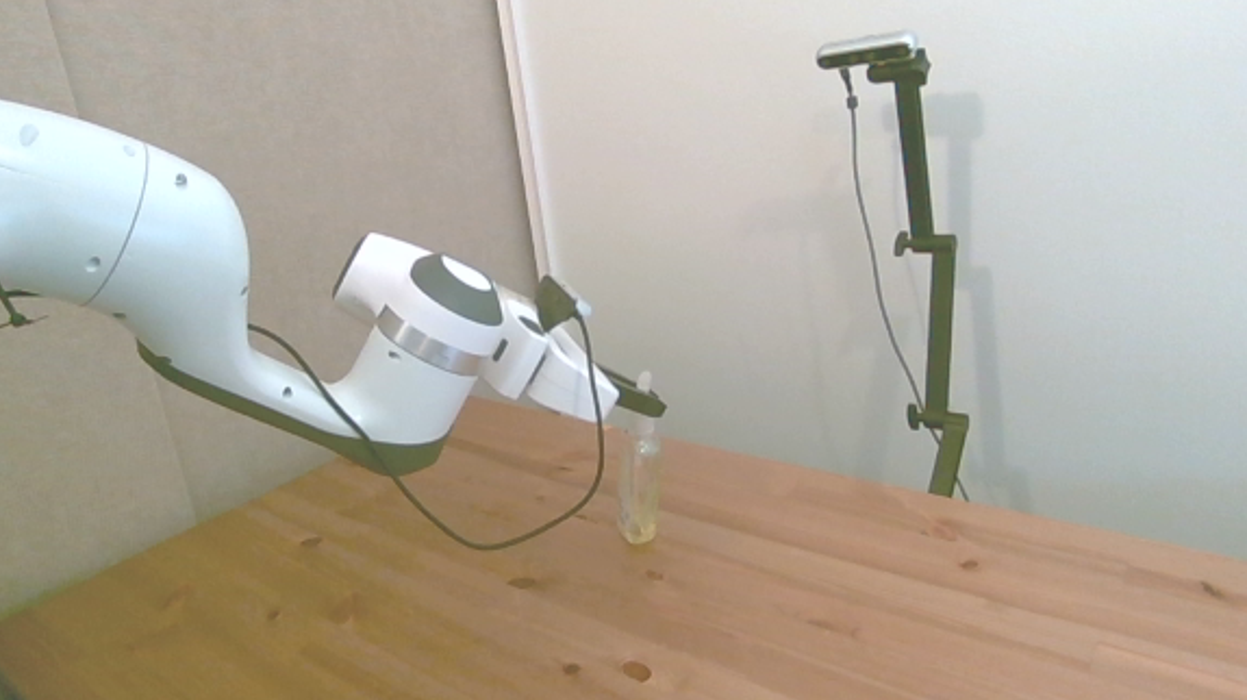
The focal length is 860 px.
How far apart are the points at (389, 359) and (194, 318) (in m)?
0.17
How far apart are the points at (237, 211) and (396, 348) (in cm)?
17.7
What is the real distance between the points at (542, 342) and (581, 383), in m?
0.05
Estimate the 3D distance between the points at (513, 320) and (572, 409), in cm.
9.6
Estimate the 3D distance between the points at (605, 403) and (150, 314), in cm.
38.2
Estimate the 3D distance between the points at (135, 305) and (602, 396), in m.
0.39
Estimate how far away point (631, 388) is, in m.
0.87
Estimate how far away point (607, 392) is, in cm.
77.1
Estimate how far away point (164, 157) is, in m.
0.52
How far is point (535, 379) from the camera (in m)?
0.77
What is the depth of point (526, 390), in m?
0.77
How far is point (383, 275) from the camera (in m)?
0.72
